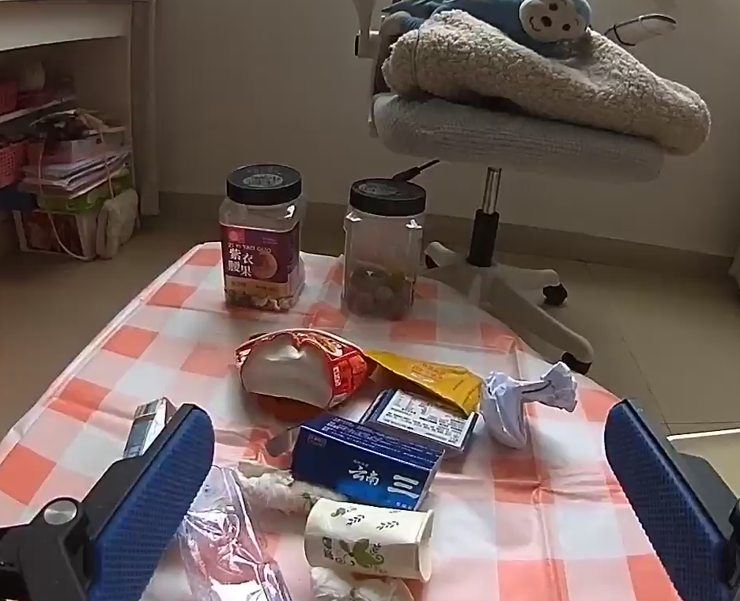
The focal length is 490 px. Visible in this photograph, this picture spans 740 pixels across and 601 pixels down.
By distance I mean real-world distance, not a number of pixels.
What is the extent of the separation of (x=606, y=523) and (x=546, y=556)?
69 millimetres

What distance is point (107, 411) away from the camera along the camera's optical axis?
1.431 feet

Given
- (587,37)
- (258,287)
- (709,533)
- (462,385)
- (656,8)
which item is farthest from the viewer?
(656,8)

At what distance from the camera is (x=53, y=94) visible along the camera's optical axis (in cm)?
114.4

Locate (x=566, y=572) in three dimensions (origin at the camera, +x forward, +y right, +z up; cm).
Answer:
(31.5, 14.7, -21.5)

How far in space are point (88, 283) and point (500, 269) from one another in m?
1.06

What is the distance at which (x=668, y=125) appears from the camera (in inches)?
24.90

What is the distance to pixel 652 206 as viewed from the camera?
53.88 inches

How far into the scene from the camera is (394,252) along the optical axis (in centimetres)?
58.7

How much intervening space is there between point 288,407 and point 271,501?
0.12m

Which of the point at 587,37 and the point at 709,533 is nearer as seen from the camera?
the point at 709,533

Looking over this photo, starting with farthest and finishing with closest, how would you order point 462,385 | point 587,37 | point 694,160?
point 694,160 → point 587,37 → point 462,385

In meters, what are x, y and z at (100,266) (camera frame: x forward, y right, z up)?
(1.252, -0.779, 0.086)

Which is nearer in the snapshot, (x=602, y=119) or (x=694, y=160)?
(x=602, y=119)

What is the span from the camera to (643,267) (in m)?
1.46

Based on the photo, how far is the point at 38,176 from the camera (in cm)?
108.6

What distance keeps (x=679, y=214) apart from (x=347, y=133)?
1115 mm

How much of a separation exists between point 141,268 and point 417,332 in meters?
0.98

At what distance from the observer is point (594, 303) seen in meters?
1.24

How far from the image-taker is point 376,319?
618 millimetres

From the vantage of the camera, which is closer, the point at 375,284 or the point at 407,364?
the point at 407,364

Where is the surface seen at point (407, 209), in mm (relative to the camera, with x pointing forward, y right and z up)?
(564, 44, 106)

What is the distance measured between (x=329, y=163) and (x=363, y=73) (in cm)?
29.2
